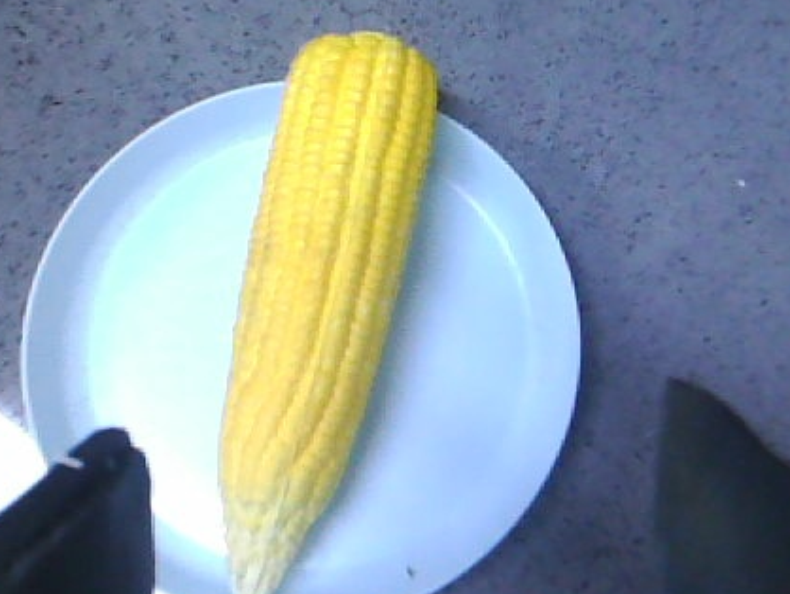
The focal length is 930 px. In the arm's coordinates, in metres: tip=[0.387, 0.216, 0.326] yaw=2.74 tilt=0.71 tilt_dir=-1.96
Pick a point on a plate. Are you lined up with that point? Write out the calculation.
Plate: pixel (138, 275)
Spot straight below the gripper: (422, 542)
Error right in the image ≈ -0.096 m
Error up in the image ≈ 0.090 m
Image right, in the arm's axes = (cos(yaw), sin(yaw)) = (cos(2.74), sin(2.74)) = (-0.920, 0.391)
Image up, in the arm's axes = (-sin(yaw), cos(yaw)) = (-0.391, -0.920)
Move = error right × image right + error up × image up = -0.096 × (-0.920, 0.391) + 0.090 × (-0.391, -0.920) = (0.053, -0.120) m
Target = tip + move = (0.387, 0.216) + (0.053, -0.120) = (0.440, 0.096) m
Length of the move = √(0.053² + (-0.120)²) = 0.131 m
Lined up (within 0.02 m)? 0.131 ≥ 0.02, so no
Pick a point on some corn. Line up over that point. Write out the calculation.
Corn: pixel (335, 216)
Spot straight below the gripper: (422, 542)
Error right in the image ≈ -0.023 m
Error up in the image ≈ 0.090 m
Image right, in the arm's axes = (cos(yaw), sin(yaw)) = (cos(2.74), sin(2.74)) = (-0.920, 0.391)
Image up, in the arm's axes = (-sin(yaw), cos(yaw)) = (-0.391, -0.920)
Move = error right × image right + error up × image up = -0.023 × (-0.920, 0.391) + 0.090 × (-0.391, -0.920) = (-0.014, -0.092) m
Target = tip + move = (0.387, 0.216) + (-0.014, -0.092) = (0.373, 0.124) m
Length of the move = √((-0.014)² + (-0.092)²) = 0.093 m
Already lined up (within 0.02 m)? 0.093 ≥ 0.02, so no
